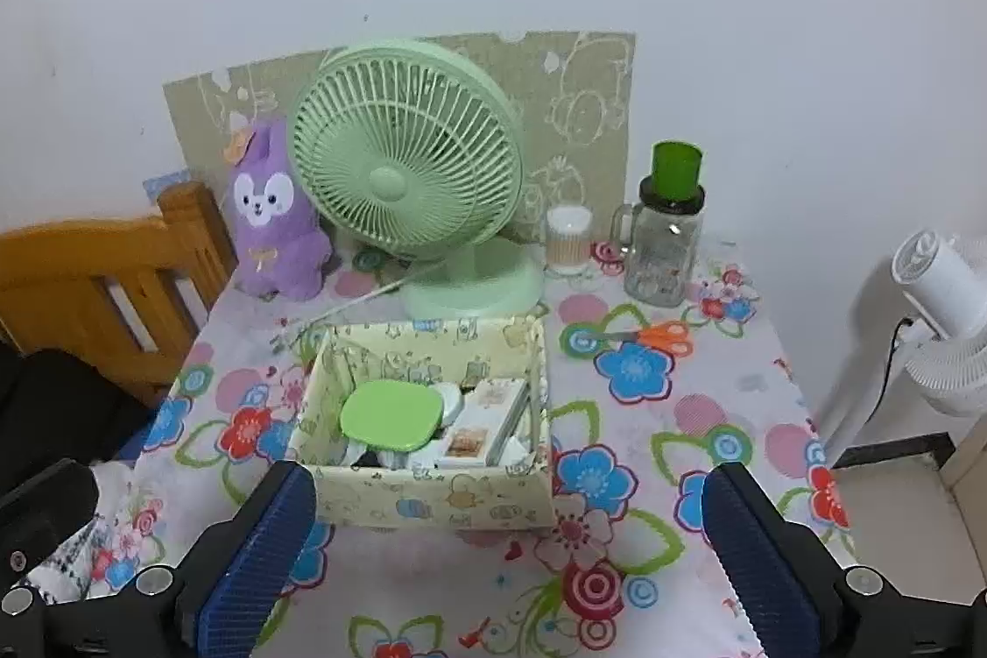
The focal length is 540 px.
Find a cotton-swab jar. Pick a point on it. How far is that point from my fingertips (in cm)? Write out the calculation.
Where the fingertips would meet: pixel (512, 470), depth ≈ 12.9 cm
Cotton-swab jar: pixel (569, 240), depth ≈ 63.7 cm
Ahead = object depth - fingertip depth = 63.7 - 12.9 = 50.8 cm
Right of the fingertips ≈ 7.3 cm
Down from the fingertips ≈ -13.4 cm
Total distance = sqrt(ahead^2 + right^2 + down^2) = sqrt(50.8^2 + 7.3^2 + (-13.4)^2) = 53.0 cm
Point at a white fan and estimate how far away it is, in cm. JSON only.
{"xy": [968, 319], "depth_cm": 55.7}
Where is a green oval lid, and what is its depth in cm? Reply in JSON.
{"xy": [391, 415], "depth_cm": 46.1}
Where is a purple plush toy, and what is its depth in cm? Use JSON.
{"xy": [276, 214], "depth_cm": 59.6}
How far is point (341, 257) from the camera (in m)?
0.728
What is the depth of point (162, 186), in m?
0.657
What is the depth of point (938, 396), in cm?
59.4
